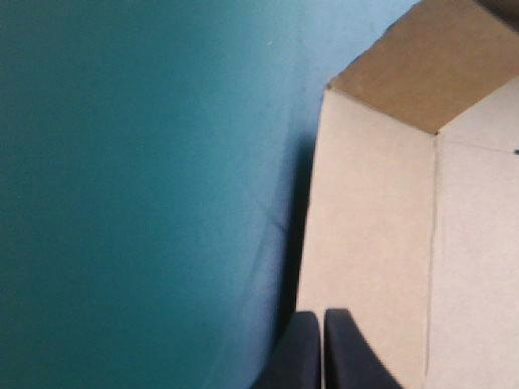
If this photo were rotated 180 degrees, which side would the teal-green cover @ <159, 120> be on, left or right?

right

Assuming grippers parked at each side edge of the image and the closer one picks things up, will the left gripper pick up the box @ <474, 228>?

no

